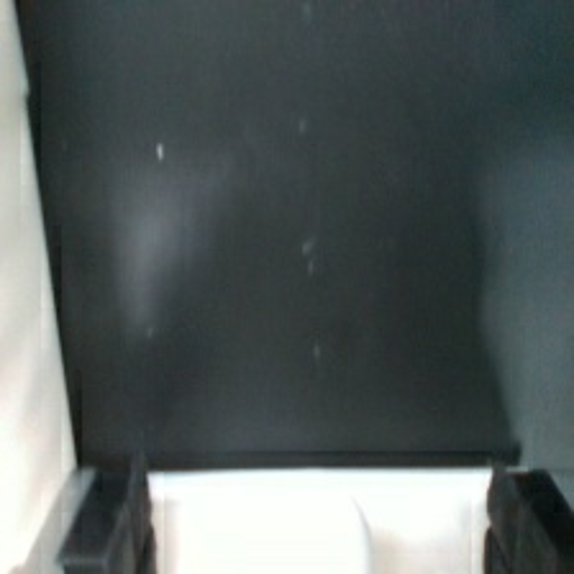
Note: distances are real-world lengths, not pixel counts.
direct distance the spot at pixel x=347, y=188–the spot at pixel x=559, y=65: 1.8 in.
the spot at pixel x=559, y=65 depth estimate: 3.2 in.
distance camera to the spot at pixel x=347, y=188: 3.4 in.
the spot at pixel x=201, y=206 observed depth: 3.4 in.
